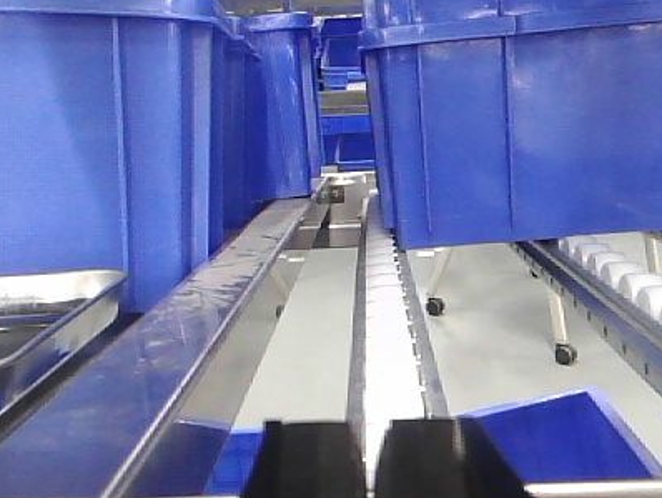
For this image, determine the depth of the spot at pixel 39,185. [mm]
441
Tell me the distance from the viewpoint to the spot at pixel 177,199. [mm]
460
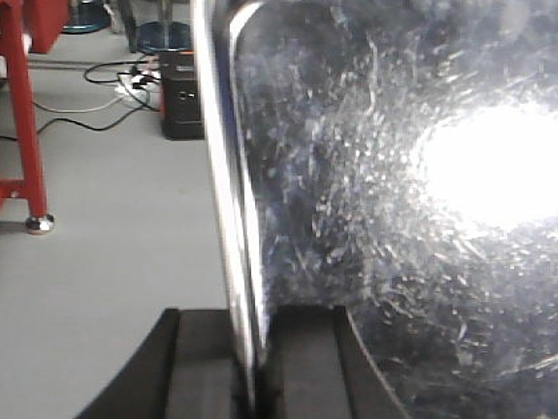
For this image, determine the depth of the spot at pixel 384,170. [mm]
177
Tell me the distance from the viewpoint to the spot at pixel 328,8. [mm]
178
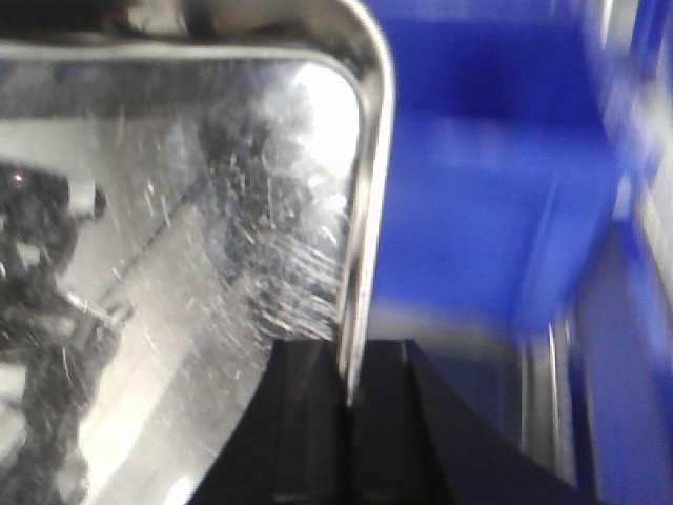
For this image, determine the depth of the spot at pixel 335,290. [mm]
143
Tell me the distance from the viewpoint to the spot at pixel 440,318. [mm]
382
